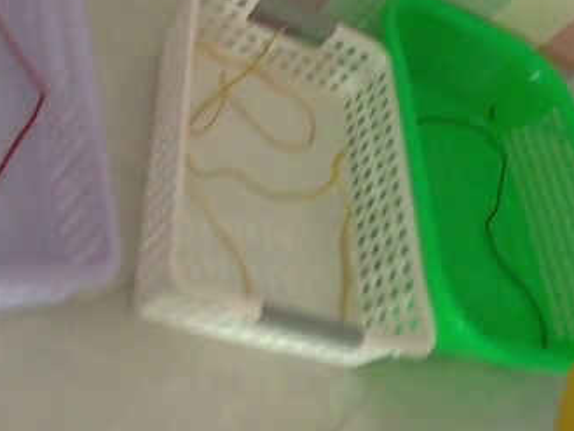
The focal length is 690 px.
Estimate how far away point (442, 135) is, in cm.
75.3
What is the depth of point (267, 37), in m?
0.631
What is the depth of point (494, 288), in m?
0.665
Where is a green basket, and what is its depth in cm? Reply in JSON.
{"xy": [538, 287], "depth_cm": 68.4}
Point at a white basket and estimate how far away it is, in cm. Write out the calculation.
Position in the image: (395, 297)
Endpoints: (152, 152), (409, 182)
Apparent size = √((409 − 152)² + (182 − 152)²) = 259 px
Actual size ≈ 21.3 cm
Depth = focal length × actual size / apparent size = 690 × 21.3 / 259 = 56.7 cm
